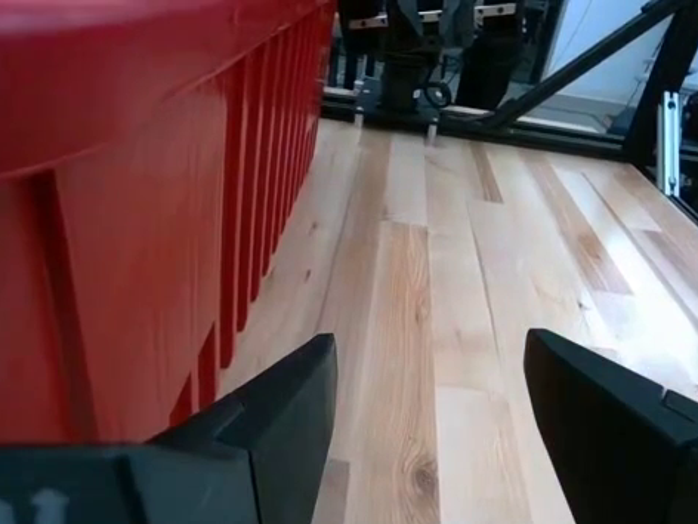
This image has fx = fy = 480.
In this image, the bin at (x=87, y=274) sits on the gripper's left.
